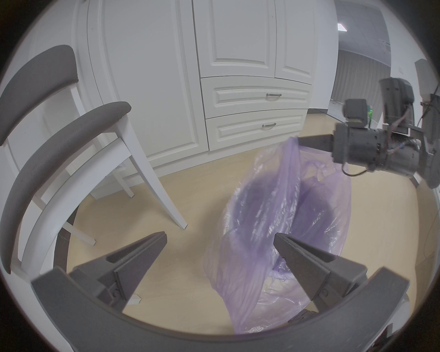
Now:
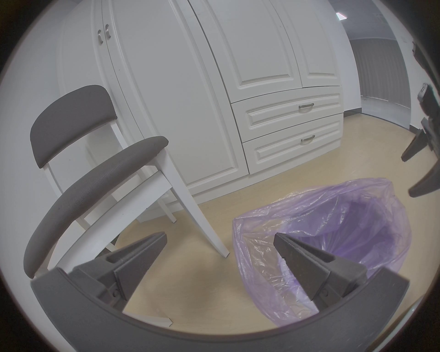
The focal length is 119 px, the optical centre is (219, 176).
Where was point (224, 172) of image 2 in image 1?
[184, 146]
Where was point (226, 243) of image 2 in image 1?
[185, 215]
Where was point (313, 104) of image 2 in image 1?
[280, 95]
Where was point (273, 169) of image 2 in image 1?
[232, 148]
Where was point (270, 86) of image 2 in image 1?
[243, 69]
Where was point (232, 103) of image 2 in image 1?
[202, 78]
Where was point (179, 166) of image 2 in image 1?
[138, 137]
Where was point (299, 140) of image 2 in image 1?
[261, 125]
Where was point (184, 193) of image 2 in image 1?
[145, 164]
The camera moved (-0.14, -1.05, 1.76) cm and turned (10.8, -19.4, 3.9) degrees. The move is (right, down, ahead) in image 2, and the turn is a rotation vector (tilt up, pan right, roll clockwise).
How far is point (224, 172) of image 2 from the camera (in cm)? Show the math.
Same point in image 1: (184, 146)
Lens distortion: small
Corrected for the turn = (184, 146) rotated by (-10.8, 19.4, -3.9) degrees = (225, 171)
Parallax in x = 225 - 224 = 1 px, too small to triangulate
Depth: about 60.1 cm
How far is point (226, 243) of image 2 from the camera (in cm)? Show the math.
Same point in image 1: (185, 215)
Lens distortion: too large to triangulate
Depth: about 43.5 cm
